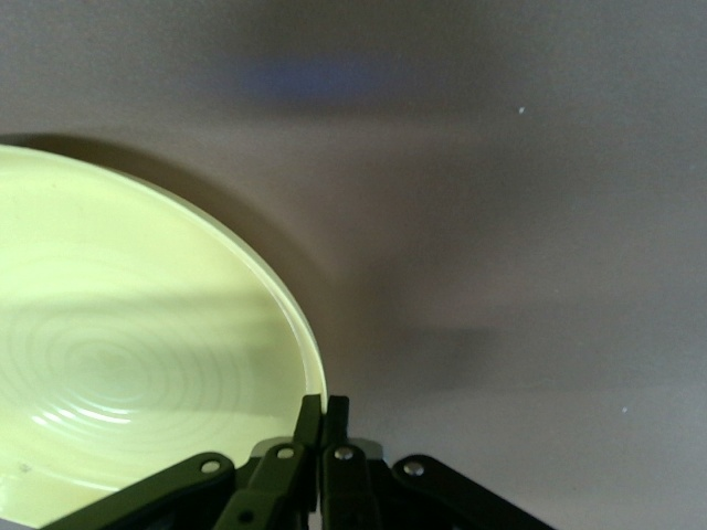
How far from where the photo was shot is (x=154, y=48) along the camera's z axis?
0.11 m

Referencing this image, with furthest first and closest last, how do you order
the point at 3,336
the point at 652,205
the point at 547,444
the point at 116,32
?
the point at 547,444 → the point at 3,336 → the point at 652,205 → the point at 116,32

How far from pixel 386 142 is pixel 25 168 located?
0.348ft

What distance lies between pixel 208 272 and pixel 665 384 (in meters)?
0.18

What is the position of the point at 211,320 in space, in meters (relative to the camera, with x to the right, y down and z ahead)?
(-0.052, 0.019, 0.154)

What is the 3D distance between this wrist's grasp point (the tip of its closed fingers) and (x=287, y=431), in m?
0.02

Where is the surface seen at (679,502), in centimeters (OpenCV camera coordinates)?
(15.6, 11.4, 20.5)

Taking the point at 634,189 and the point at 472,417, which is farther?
the point at 472,417

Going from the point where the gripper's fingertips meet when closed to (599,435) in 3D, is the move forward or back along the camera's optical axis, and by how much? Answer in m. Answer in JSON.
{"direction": "forward", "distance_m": 0.019}

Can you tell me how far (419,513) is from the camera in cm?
10.3

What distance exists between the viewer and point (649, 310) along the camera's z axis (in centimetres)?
14.9

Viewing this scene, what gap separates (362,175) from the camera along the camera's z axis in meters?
0.13

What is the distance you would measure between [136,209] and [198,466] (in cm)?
7.8

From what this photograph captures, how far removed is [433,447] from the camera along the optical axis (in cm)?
18.8

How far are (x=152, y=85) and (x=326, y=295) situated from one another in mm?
82

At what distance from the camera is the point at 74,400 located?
0.17 m

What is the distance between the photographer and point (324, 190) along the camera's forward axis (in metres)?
0.13

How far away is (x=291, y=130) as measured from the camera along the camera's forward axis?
0.396 feet

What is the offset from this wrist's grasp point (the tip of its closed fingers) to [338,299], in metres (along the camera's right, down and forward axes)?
(0.005, -0.048, -0.014)

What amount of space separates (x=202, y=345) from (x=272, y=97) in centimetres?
9.4

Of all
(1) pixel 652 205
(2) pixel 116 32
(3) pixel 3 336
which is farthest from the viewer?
(3) pixel 3 336

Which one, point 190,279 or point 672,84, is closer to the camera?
point 672,84

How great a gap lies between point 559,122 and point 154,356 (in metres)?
0.16

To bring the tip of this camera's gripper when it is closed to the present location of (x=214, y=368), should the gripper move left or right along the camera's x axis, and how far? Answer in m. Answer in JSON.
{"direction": "left", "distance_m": 0.044}

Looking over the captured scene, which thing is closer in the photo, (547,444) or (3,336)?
(3,336)

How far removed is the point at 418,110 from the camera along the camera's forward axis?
0.12m

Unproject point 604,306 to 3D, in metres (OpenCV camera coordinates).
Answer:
(0.087, 0.014, 0.149)
